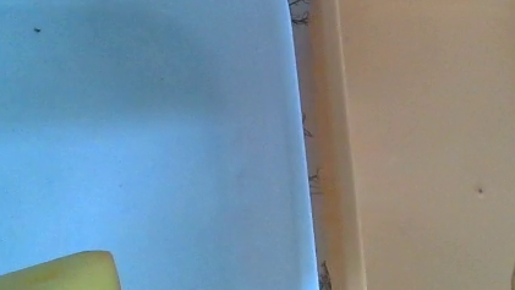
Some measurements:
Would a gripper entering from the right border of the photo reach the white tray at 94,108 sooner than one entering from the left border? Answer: No.
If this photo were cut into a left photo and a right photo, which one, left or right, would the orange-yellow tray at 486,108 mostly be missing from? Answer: Left.
